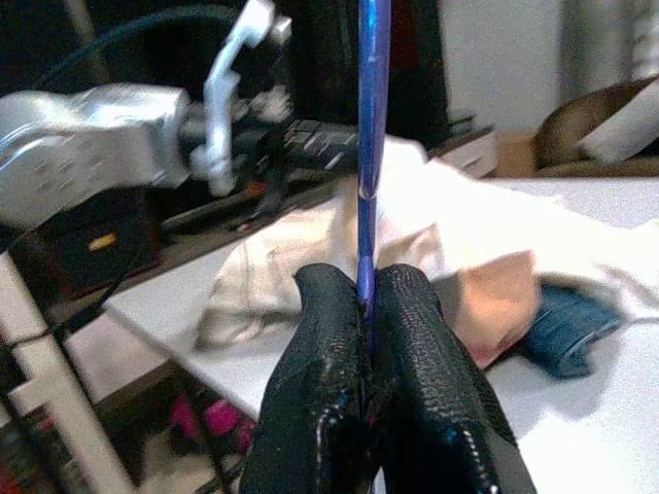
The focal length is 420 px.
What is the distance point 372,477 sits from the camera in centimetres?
6.2

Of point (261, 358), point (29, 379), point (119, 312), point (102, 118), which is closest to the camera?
point (102, 118)

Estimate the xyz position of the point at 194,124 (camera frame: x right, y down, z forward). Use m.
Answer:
(-0.098, -0.086, 0.296)

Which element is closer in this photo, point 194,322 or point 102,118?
point 102,118

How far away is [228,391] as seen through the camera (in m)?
0.382

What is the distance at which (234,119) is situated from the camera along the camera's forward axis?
0.281 metres

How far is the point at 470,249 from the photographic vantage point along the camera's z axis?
0.296 m

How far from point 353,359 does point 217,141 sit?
245 mm

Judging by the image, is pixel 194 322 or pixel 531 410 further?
pixel 194 322

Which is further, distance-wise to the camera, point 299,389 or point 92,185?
point 92,185

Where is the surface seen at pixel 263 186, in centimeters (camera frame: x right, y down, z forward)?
(-5.1, -4.3, 31.4)

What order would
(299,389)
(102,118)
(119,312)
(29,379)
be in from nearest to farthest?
(299,389) < (102,118) < (119,312) < (29,379)

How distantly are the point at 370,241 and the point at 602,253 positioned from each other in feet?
1.250

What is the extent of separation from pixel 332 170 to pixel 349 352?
24.8 centimetres

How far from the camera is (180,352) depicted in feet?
1.535

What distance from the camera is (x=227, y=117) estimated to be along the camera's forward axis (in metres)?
0.276

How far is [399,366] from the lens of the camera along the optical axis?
0.063 meters

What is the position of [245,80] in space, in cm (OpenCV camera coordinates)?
(-5.5, -10.6, 26.8)

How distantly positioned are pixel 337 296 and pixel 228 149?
0.227 m

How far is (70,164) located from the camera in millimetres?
263

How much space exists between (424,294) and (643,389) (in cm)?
29.6

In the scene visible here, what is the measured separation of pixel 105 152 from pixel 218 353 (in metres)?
0.252

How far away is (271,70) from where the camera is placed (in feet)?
0.877
